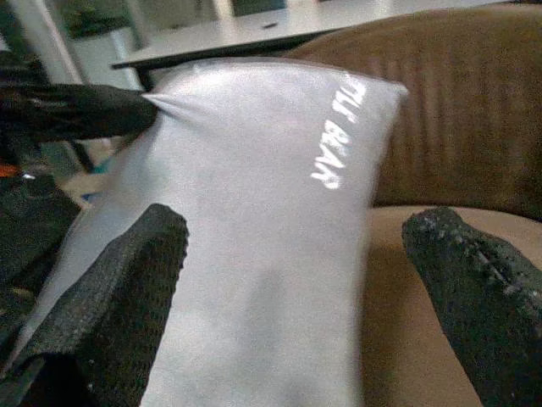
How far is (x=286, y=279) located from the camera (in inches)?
9.97

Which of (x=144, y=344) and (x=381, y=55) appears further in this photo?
(x=381, y=55)

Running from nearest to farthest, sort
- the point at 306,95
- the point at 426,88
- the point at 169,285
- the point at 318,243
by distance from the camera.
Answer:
the point at 169,285, the point at 318,243, the point at 306,95, the point at 426,88

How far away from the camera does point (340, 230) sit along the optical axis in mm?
290

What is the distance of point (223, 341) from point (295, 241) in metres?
0.090

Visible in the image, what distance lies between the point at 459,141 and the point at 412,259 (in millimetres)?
696

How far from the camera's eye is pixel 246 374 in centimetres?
21.6

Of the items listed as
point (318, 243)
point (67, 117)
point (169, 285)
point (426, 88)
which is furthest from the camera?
point (426, 88)

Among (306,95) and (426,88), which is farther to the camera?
(426,88)

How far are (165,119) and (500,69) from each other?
0.666 m

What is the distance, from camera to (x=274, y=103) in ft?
1.048

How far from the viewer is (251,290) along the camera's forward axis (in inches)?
9.49

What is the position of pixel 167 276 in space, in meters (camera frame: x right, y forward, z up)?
(-0.025, 0.087, -0.019)

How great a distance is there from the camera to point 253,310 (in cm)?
23.5

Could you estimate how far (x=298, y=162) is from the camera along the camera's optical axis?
0.297 m

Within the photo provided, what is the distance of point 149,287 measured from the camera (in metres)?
0.077

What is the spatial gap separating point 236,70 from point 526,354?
32.1 cm

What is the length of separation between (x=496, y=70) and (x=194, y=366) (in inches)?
29.05

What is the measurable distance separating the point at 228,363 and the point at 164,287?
0.500 ft

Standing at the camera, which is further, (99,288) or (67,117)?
(67,117)

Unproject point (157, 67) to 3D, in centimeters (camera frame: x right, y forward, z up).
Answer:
(-31.5, 98.0, 38.4)

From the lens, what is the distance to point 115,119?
0.773 ft

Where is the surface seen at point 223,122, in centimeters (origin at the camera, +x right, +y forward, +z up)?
(-3.7, 29.2, 6.7)
